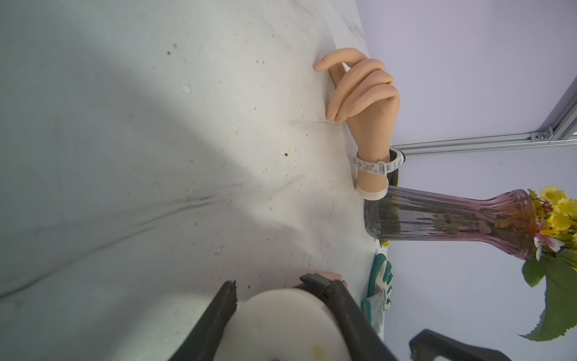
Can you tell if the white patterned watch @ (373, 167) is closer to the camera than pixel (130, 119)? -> no
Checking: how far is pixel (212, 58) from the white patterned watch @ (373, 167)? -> 236 mm
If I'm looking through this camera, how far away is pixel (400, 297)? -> 625 mm
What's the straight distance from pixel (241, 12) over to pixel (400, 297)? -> 770 mm
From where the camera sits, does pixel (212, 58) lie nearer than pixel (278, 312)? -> no
